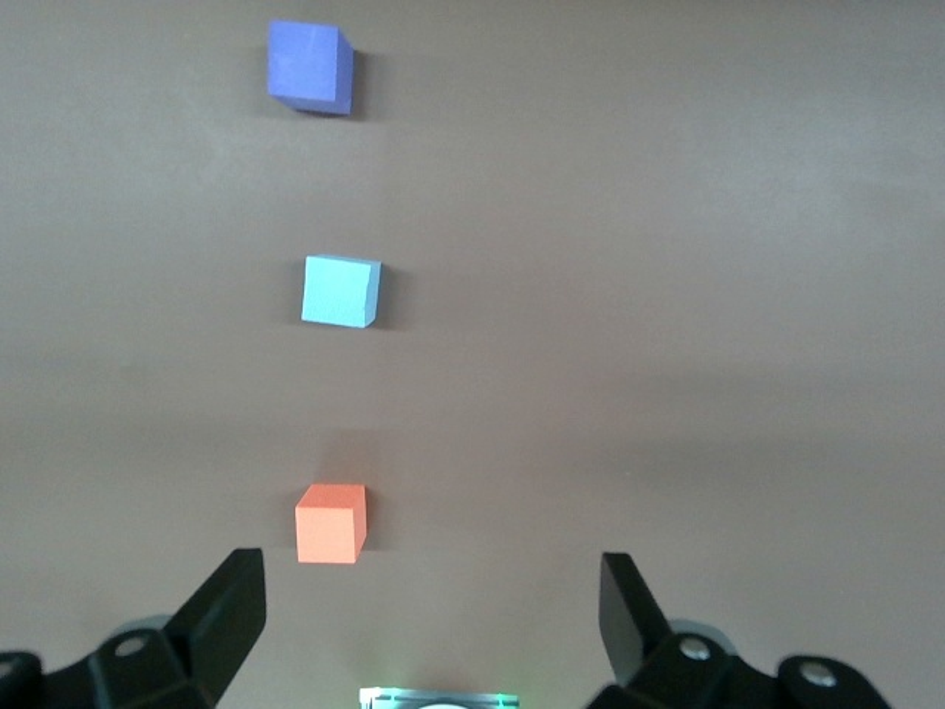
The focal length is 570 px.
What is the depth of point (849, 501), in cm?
64.1
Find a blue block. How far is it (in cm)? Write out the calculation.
Position in the image: (341, 290)
Opposite edges: (337, 326), (344, 258)
Span in the image = √((344 - 337)² + (326 - 258)²) = 68 px
True span ≈ 6.3 cm
Distance = focal length × true span / span in the image = 570 × 6.3 / 68 = 52.8 cm
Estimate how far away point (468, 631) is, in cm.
67.9
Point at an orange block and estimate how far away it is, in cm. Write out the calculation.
Position in the image: (332, 525)
Opposite edges: (330, 483), (330, 563)
Span in the image = 563 - 483 = 80 px
True span ≈ 8.4 cm
Distance = focal length × true span / span in the image = 570 × 8.4 / 80 = 59.9 cm
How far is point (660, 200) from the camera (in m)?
0.572
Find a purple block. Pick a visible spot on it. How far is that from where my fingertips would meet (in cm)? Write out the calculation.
Where the fingertips would meet: at (438, 564), depth ≈ 16.4 cm
Purple block: at (310, 68), depth ≈ 49.1 cm
Ahead = object depth - fingertip depth = 49.1 - 16.4 = 32.7 cm
Right of the fingertips ≈ -13.2 cm
Down from the fingertips ≈ -30.9 cm
Total distance = √(ahead² + right² + down²) = √(32.7² + (-13.2)² + (-30.9)²) = 46.9 cm
